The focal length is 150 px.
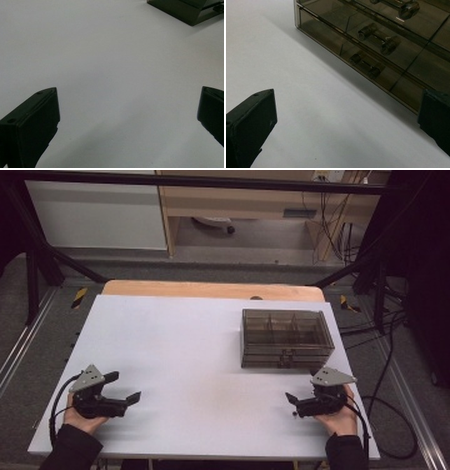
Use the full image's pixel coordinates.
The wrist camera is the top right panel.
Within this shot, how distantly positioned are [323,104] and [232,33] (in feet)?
0.50

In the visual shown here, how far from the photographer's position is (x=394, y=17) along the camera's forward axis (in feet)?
0.39

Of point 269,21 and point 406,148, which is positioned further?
point 269,21

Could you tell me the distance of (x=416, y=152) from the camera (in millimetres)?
135

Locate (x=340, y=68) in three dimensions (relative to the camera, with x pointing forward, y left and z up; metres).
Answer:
(0.178, -0.003, 0.018)

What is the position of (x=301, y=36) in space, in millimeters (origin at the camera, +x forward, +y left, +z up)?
(202, 49, 64)

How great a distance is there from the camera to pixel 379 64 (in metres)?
0.15

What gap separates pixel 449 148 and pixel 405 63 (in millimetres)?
78

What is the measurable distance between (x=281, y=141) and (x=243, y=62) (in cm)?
10.0

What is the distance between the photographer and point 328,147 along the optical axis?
0.414 ft

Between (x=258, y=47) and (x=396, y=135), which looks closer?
(x=396, y=135)

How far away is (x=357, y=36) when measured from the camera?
13.8 centimetres

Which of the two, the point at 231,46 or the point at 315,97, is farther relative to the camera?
the point at 231,46

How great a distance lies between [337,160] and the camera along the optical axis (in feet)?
0.40

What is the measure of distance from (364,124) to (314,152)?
52 mm

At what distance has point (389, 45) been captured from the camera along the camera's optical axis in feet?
0.42

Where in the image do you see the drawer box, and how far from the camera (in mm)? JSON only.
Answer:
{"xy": [401, 45], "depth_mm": 127}

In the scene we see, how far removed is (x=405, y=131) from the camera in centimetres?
14.4
